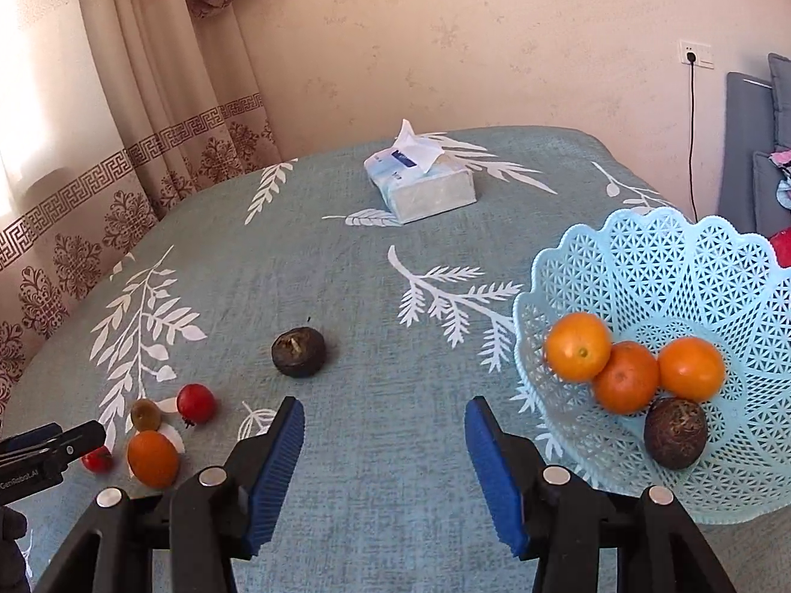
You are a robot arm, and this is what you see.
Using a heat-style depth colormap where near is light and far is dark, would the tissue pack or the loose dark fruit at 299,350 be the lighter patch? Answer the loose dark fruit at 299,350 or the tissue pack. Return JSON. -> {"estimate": "the loose dark fruit"}
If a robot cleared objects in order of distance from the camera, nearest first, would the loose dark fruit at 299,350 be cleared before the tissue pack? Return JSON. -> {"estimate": "yes"}
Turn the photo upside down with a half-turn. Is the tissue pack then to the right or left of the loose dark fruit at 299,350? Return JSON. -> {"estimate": "left"}
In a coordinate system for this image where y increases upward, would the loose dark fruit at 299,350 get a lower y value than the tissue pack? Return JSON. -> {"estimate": "yes"}
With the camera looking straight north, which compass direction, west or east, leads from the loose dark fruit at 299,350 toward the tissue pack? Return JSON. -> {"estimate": "east"}
